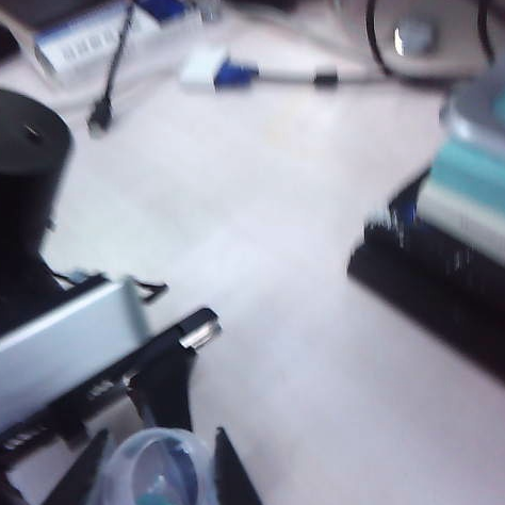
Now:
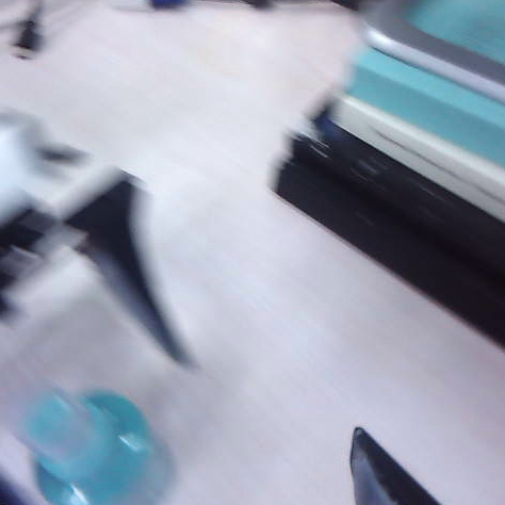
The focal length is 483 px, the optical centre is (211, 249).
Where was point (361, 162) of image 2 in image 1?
[446, 255]
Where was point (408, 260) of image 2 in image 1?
[501, 362]
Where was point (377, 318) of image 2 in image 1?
[468, 424]
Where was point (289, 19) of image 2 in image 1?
[354, 98]
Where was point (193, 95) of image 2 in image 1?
[259, 174]
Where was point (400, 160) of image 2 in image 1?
[489, 256]
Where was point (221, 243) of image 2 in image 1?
[293, 331]
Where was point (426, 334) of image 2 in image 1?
out of view
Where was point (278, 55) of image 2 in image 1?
[344, 135]
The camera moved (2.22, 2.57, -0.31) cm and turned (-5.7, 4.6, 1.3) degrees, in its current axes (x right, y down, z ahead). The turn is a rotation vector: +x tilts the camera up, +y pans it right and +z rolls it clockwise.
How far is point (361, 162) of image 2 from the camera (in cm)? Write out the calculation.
Match in image 1: (446, 255)
Lens distortion: small
Without the rotation = (446, 255) rotated by (5.7, -4.6, -1.3) degrees = (400, 203)
Parallax in y = 203 - 162 = 41 px
Pixels from centre = 203 - 249 = -46 px
Depth = (focal length × move down - pixels from centre × move ahead) / parallax = (483 × 2.57 - (-46) × (-0.31)) / 41 = (1241.31 - 14.26) / 41 = 1227.05 / 41 = 29.9 cm
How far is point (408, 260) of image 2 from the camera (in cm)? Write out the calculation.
Match in image 1: (501, 362)
Lens distortion: small
Without the rotation = (501, 362) rotated by (5.7, -4.6, -1.3) degrees = (448, 303)
Parallax in y = 303 - 260 = 43 px
Pixels from centre = 303 - 249 = 54 px
Depth = (focal length × move down - pixels from centre × move ahead) / parallax = (483 × 2.57 - 54 × (-0.31)) / 43 = (1241.31 - (-16.74)) / 43 = 1258.05 / 43 = 29.3 cm
